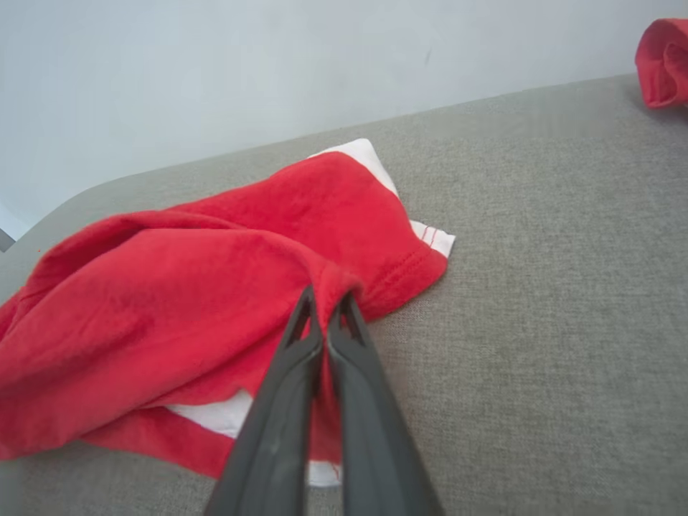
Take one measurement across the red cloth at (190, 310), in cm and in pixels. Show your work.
Real size ~ 21.7 cm
Endpoints: (32, 452), (357, 162)
Size in the image = sqrt((357 - 32)**2 + (452 - 162)**2) = 436 px
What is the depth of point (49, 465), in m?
0.19
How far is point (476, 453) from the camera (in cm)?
12.6
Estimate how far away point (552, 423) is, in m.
0.12
